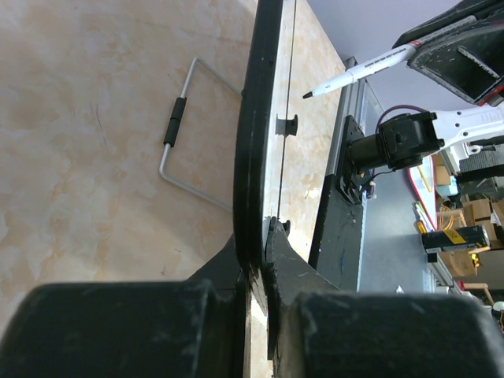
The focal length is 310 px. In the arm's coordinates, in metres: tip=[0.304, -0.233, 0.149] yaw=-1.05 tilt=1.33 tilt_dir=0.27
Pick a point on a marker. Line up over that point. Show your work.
Marker: pixel (399, 54)
Where the gripper would land: (132, 256)
Gap right in the image ≈ 0.077 m
Gap up in the image ≈ 0.122 m
Image right, in the arm's axes = (cos(yaw), sin(yaw)) = (cos(-1.05), sin(-1.05)) = (0.498, -0.867)
Image up, in the arm's axes = (-sin(yaw), cos(yaw)) = (0.867, 0.498)
Move = gap right × image right + gap up × image up = 0.077 × (0.498, -0.867) + 0.122 × (0.867, 0.498) = (0.144, -0.006) m
New position = tip + move = (0.304, -0.233) + (0.144, -0.006) = (0.448, -0.239) m
Distance to move = √(0.144² + (-0.006)²) = 0.144 m
Lined up already (within 0.02 m)? 0.144 ≥ 0.02, so no
